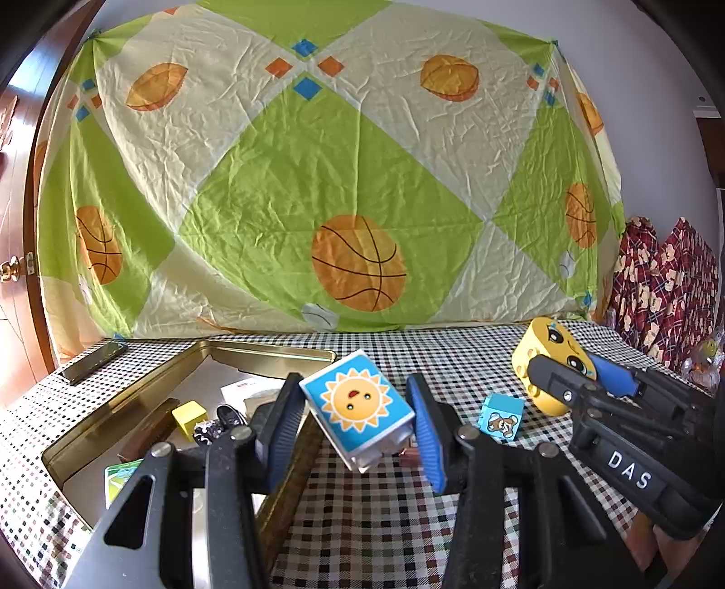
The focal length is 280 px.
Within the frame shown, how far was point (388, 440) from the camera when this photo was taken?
97 millimetres

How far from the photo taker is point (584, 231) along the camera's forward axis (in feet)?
1.545

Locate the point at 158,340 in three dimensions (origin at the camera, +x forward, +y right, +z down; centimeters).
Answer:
(44.7, -38.8, 6.2)

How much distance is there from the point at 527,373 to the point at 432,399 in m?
0.083

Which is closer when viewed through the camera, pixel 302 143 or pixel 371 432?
pixel 371 432

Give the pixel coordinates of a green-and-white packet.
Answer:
(120, 475)

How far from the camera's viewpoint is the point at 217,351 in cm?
34.5

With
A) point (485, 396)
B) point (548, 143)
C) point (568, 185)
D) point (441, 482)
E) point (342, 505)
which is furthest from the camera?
point (568, 185)

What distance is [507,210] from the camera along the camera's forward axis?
0.447 m

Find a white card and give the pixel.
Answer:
(245, 388)

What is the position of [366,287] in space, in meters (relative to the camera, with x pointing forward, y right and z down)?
(0.451, 0.019, -0.036)

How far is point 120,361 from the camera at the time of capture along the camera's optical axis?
35.0 centimetres

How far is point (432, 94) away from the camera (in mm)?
373

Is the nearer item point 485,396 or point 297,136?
point 485,396

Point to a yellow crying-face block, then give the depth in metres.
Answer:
(541, 337), 0.143 metres

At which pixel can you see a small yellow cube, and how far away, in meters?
(187,414), 0.216 meters

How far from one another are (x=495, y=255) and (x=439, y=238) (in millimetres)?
123

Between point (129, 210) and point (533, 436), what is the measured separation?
0.689 metres

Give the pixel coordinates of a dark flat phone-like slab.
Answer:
(92,360)

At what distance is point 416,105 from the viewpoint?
1.236ft

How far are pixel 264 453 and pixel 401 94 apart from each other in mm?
522

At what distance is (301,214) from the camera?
405mm

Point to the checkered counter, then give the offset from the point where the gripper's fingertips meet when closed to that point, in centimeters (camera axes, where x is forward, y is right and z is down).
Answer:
[453,358], offset (27.1, 15.2, 4.0)
